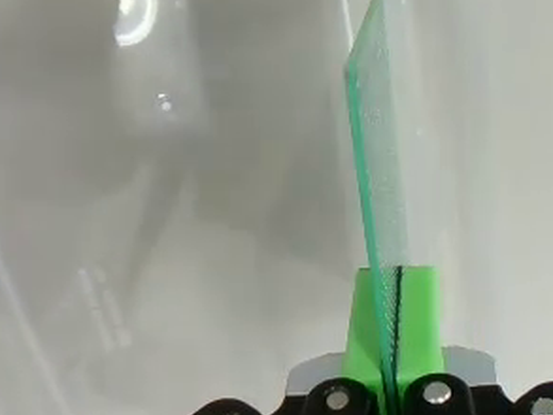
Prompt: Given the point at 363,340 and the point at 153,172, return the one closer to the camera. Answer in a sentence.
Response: Of the point at 153,172 and the point at 363,340, the one nearer the lens is the point at 363,340.

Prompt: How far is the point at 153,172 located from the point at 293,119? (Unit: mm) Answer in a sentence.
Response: In the real scene, the point at 153,172 and the point at 293,119 are separated by 43 millimeters, point to point.

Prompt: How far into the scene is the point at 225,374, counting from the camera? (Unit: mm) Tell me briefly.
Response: The point at 225,374 is at a depth of 227 millimeters.

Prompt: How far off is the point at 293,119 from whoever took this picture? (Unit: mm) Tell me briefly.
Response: The point at 293,119 is at a depth of 198 millimeters.

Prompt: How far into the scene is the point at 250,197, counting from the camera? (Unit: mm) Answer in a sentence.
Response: Relative to the camera, the point at 250,197 sits at a depth of 204 millimeters.

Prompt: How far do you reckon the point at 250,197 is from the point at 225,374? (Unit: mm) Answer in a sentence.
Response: A string stretched from the point at 250,197 to the point at 225,374 would measure 64 millimeters.

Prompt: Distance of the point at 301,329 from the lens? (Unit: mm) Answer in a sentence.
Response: In this image, the depth of the point at 301,329 is roughly 228 millimeters.

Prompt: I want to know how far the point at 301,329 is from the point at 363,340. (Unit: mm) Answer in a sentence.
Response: The 3D distance between the point at 301,329 and the point at 363,340 comes to 104 millimeters.

